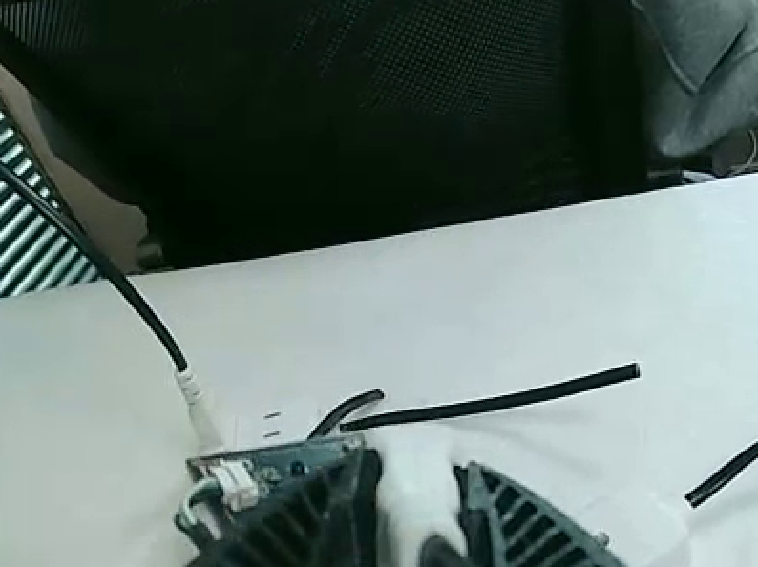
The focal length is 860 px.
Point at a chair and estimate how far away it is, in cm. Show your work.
Pixel: (294, 73)
Endpoints: (23, 84), (638, 84)
Apparent span = 638 − 23 = 615 px
Physical span ≈ 39.7 cm
Depth = focal length × physical span ÷ apparent span = 860 × 39.7 ÷ 615 = 55.5 cm
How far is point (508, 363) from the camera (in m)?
0.380
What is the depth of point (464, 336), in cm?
40.4
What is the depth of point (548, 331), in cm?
39.0
